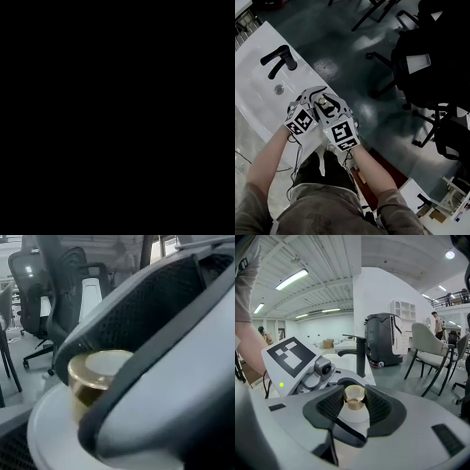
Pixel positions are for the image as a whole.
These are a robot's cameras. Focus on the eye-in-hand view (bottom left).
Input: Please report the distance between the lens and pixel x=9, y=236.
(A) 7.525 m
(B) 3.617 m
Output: (B) 3.617 m
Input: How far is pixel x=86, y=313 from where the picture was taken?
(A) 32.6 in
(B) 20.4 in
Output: (B) 20.4 in
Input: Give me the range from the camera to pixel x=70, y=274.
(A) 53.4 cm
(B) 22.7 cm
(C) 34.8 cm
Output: (A) 53.4 cm
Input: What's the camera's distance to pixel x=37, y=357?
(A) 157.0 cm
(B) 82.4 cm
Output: (A) 157.0 cm
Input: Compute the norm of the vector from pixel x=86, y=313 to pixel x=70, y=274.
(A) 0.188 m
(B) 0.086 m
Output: (A) 0.188 m
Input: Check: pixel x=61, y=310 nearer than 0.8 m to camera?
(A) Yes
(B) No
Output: (A) Yes
